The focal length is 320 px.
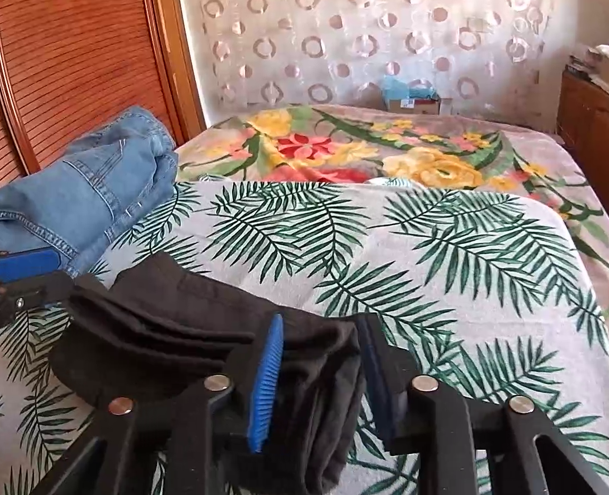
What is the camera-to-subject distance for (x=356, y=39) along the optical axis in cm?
165.0

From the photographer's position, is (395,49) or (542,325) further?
(395,49)

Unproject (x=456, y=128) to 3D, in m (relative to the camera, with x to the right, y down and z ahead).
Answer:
(0.591, -0.465, 1.145)

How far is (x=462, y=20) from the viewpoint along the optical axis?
136.4 centimetres

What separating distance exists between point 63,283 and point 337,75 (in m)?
1.998

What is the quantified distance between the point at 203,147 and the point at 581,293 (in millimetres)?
1203

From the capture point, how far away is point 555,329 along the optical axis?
186 millimetres

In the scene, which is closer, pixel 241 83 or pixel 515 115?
pixel 515 115

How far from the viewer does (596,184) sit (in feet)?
3.709

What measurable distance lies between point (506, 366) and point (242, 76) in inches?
88.81

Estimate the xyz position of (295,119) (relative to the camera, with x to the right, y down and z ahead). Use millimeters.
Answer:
(-42, -518, 1283)

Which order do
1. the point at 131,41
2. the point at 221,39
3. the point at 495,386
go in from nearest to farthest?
the point at 495,386, the point at 131,41, the point at 221,39

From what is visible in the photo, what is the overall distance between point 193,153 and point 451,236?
1.044m

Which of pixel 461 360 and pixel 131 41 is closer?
pixel 461 360

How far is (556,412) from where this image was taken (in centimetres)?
14.1

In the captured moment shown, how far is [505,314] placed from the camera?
0.679ft

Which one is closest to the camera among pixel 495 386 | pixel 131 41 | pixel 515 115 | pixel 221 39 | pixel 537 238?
pixel 495 386

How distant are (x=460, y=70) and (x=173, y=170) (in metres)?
1.787

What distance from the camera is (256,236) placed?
32.9 cm

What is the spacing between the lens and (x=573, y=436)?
0.124 m

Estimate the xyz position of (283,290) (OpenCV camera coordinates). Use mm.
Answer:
(-17, 35, 266)

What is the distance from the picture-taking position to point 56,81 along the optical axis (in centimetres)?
68.0

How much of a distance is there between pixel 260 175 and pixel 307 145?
0.262m
